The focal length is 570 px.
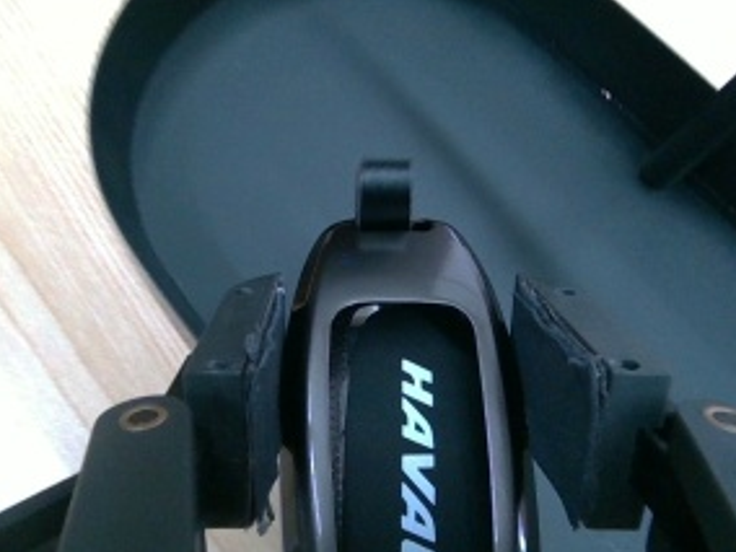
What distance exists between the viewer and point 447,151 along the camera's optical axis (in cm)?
18.9

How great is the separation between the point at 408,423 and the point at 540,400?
2.1cm

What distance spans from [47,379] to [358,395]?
12.6cm

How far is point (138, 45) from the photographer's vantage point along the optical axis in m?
0.183

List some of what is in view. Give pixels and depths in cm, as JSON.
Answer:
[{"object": "glossy black HAVAL key fob", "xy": [405, 405], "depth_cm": 8.6}, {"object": "black oval tray", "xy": [231, 94], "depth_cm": 19.4}]

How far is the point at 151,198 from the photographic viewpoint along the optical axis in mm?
183

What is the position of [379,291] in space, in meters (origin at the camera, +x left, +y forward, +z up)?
(-0.002, 0.095, -0.003)

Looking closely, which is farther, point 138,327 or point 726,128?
point 138,327

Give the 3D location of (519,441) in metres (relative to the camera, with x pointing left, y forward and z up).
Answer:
(-0.023, 0.087, -0.026)

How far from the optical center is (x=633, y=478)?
0.073m

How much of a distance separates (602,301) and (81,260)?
164 mm

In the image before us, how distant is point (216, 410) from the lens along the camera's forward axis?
7.0cm

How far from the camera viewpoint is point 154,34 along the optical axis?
0.619ft

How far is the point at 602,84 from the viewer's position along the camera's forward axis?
193mm

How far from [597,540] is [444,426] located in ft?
0.334

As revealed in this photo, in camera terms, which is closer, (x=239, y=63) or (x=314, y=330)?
(x=314, y=330)

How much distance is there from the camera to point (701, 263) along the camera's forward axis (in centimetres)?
17.8

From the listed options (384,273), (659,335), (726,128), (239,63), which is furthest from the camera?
(239,63)
